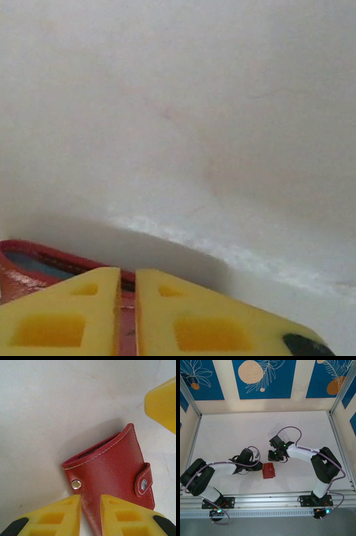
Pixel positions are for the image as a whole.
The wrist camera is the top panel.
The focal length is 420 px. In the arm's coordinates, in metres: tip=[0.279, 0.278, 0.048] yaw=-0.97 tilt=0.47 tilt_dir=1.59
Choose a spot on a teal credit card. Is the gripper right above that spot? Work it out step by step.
Teal credit card: pixel (29, 263)
Where the gripper would land: (174, 227)
Gap right in the image ≈ -0.048 m
Gap up in the image ≈ -0.019 m
Image right, in the arm's axes = (cos(yaw), sin(yaw)) = (cos(-0.97), sin(-0.97)) = (0.565, -0.825)
Image up, in the arm's axes = (-sin(yaw), cos(yaw)) = (0.825, 0.565)
Move = gap right × image right + gap up × image up = -0.048 × (0.565, -0.825) + (-0.019) × (0.825, 0.565) = (-0.043, 0.029) m
Goal = tip + move = (0.279, 0.278) + (-0.043, 0.029) = (0.236, 0.307) m
Length of the move = √((-0.043)² + 0.029²) = 0.052 m
Lined up (within 0.02 m)? 0.052 ≥ 0.02, so no
